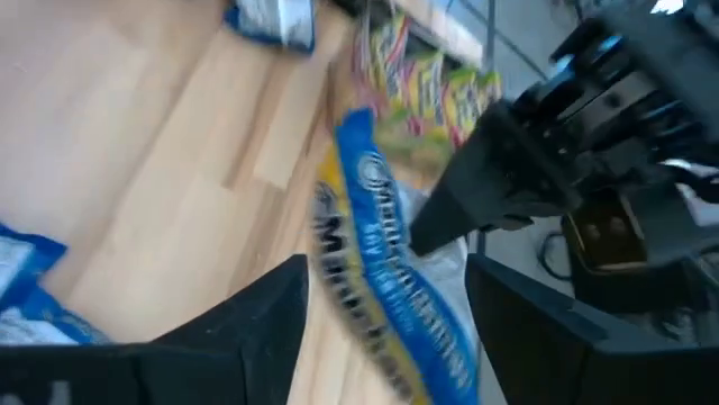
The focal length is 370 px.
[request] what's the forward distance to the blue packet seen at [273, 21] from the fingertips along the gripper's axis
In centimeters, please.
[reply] 36.8 centimeters
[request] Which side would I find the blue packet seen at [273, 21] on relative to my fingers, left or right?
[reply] left
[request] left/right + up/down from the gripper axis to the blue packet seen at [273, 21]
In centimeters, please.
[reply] 10.6 centimeters left, 10.6 centimeters up
